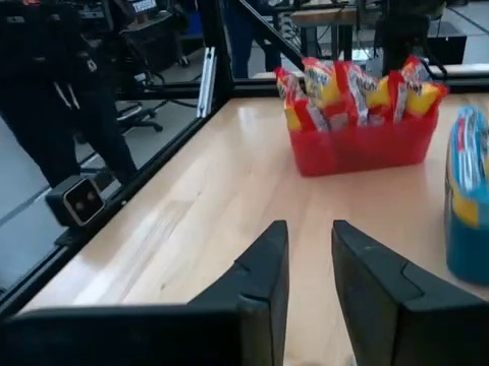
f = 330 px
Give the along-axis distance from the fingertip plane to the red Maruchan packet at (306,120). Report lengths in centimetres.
29.5 centimetres.
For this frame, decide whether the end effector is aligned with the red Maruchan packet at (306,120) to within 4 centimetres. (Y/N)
Y.
